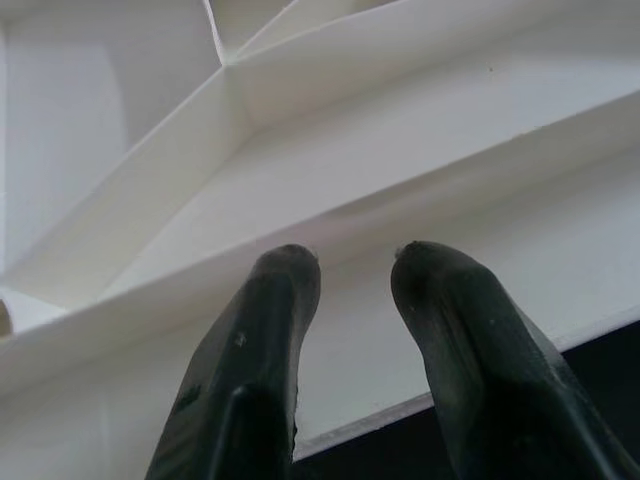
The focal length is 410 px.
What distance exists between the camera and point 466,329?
0.07 m

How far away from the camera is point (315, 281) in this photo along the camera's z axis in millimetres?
95

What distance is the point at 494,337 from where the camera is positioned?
2.40 inches

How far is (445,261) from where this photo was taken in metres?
0.08

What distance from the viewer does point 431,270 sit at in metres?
0.08

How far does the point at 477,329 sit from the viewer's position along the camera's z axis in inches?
2.49

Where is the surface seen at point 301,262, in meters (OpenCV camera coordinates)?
(-0.006, 0.005, 0.091)

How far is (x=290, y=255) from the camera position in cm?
9.0

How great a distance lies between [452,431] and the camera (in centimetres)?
6.9

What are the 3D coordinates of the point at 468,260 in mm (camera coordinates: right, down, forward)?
(27, 4, 76)

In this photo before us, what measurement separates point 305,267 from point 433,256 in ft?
0.09

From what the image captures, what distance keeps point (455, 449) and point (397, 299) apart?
0.110ft

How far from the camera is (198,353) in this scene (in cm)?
6.8

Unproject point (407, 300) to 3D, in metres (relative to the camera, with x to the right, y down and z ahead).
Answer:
(0.018, 0.013, 0.089)
